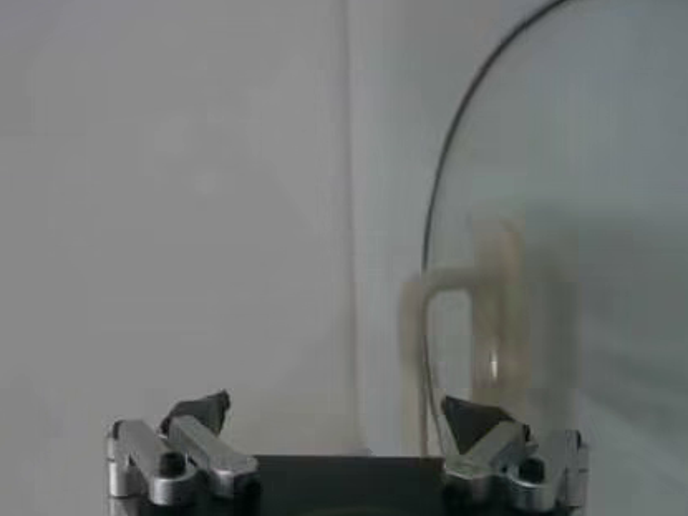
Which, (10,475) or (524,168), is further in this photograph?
(10,475)

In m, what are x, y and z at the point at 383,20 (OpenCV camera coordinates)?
(0.029, -0.177, 0.413)

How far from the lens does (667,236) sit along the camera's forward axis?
0.580ft

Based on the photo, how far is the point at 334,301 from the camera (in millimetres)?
574

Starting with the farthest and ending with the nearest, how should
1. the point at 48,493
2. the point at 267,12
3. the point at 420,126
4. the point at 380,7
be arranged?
the point at 48,493, the point at 267,12, the point at 380,7, the point at 420,126

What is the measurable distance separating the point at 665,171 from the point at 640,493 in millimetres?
112

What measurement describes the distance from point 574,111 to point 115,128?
16.26 inches

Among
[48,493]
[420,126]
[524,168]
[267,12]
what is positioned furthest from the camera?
[48,493]

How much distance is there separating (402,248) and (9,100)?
0.37 metres

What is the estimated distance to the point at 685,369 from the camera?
0.571ft

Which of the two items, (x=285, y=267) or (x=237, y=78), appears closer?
(x=237, y=78)

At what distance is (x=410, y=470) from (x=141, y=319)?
1.414 feet

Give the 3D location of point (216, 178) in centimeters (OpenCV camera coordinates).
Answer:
(-12.4, -7.6, 52.1)

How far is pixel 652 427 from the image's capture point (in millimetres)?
189

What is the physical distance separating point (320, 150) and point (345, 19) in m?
0.12

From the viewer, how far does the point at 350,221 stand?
0.56 m

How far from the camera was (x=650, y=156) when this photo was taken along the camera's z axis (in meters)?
0.18

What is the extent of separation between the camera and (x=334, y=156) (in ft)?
1.78

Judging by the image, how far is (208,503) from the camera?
142 millimetres

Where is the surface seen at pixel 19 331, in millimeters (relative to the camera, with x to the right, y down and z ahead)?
(-314, 70, 506)

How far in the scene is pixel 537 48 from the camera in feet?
0.75

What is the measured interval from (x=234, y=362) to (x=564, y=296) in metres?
0.40

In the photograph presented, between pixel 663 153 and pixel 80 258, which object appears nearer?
pixel 663 153
